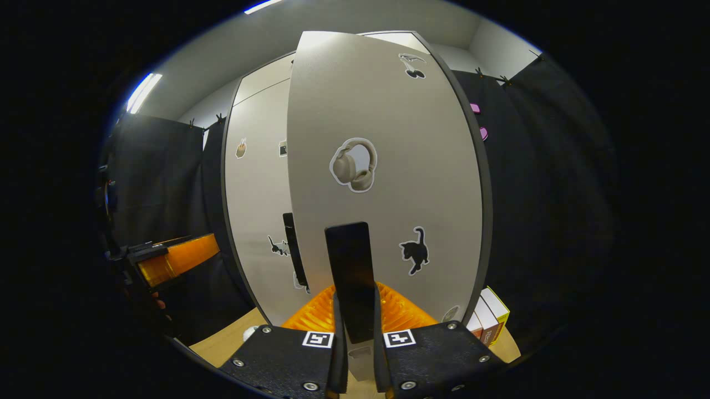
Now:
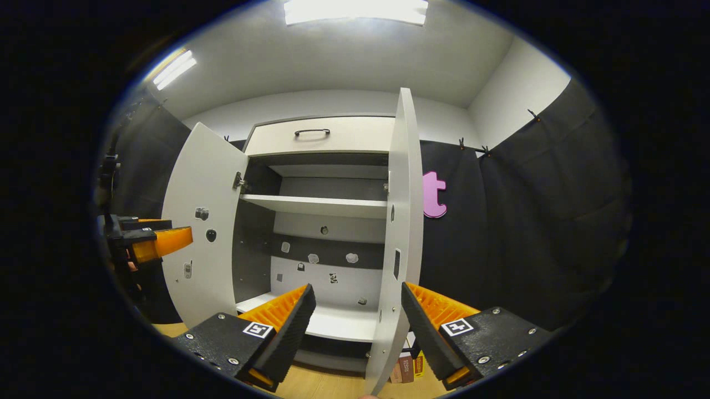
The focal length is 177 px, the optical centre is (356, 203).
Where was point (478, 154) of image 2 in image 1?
[499, 82]
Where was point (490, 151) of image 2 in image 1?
[510, 80]
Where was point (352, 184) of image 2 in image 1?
hidden
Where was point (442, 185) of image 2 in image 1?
[476, 108]
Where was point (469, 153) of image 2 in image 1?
[490, 81]
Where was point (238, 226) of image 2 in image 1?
hidden
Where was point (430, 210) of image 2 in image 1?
hidden
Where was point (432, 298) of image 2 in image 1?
on the gripper
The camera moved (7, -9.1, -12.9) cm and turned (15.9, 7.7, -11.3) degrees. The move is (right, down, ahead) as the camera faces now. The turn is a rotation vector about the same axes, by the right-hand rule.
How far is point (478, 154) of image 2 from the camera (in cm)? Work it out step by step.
In image 1: (499, 82)
Lens distortion: too large to triangulate
Depth by eye: about 91.0 cm
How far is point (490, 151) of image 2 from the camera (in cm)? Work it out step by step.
In image 1: (510, 80)
Lens distortion: too large to triangulate
Depth by eye: about 82.2 cm
